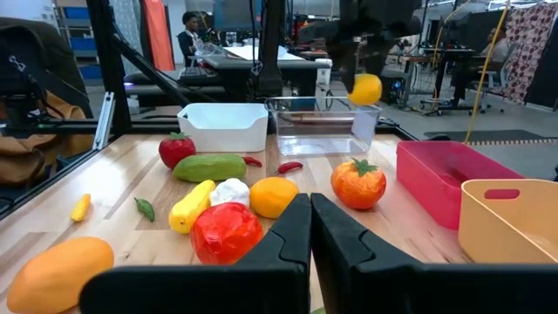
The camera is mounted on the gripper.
If this photo were printed on thin paper and viewed through the back against a light, would the red tomato at (177, 147) appear to the left or right of the orange tomato at (357, 177)? Answer: Right
Suppose a grasp at the current spot misses the orange tomato at (357, 177). Seen from the camera, which side of the orange tomato at (357, 177) did the empty grasp land on, right or left? Answer: Left
